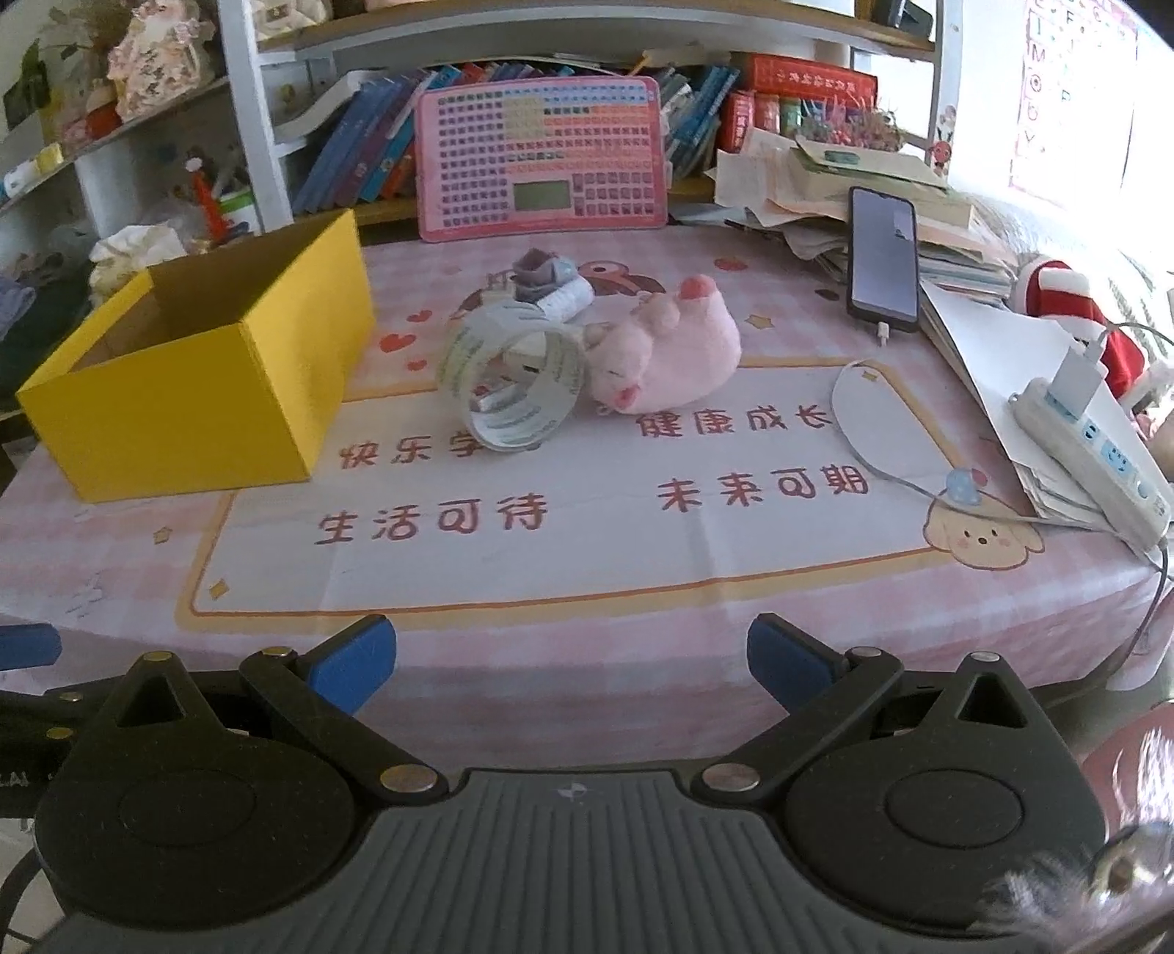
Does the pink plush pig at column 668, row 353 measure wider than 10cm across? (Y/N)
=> N
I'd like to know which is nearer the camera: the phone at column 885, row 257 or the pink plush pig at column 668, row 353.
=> The pink plush pig.
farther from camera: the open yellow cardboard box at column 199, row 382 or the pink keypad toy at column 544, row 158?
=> The more distant is the pink keypad toy.
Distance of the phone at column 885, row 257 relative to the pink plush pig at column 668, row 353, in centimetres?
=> 30.3cm
